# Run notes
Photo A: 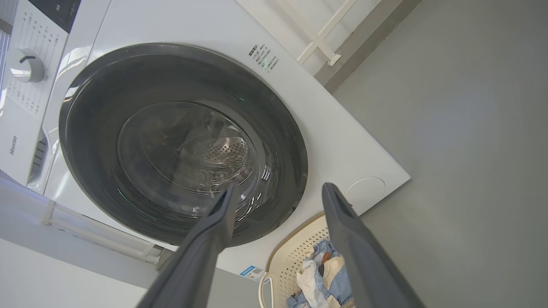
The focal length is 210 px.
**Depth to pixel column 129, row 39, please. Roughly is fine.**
0.31 m

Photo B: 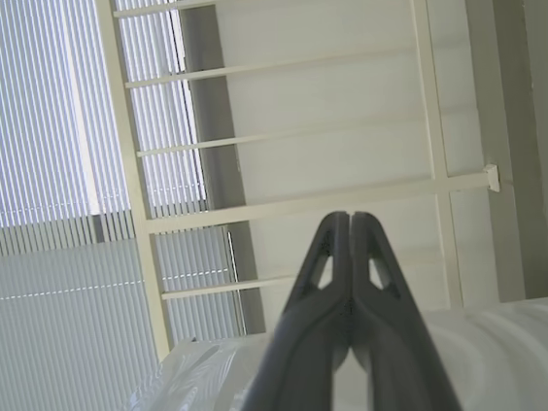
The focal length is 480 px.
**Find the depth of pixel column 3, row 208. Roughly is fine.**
1.32 m

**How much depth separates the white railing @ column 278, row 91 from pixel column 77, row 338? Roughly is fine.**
0.22 m

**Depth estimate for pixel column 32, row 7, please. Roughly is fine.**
1.22 m

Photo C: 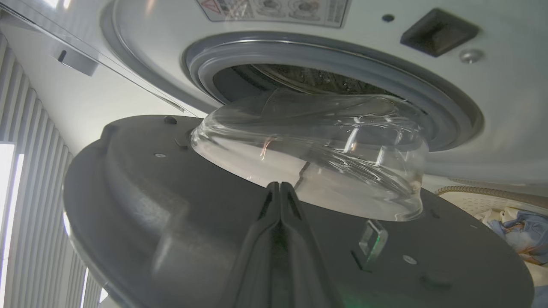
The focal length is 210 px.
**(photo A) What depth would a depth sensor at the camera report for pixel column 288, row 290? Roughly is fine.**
0.53 m

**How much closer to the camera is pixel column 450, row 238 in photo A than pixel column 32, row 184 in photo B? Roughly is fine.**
0.91 m

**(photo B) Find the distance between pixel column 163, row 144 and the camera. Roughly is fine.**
1.20 m

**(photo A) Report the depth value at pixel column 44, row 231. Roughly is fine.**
1.19 m

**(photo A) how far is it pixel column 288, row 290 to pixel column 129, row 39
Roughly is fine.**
0.62 m

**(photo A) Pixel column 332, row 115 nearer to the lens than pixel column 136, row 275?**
yes

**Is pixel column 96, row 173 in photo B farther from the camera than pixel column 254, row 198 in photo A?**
yes

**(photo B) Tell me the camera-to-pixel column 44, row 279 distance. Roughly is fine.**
1.36 m

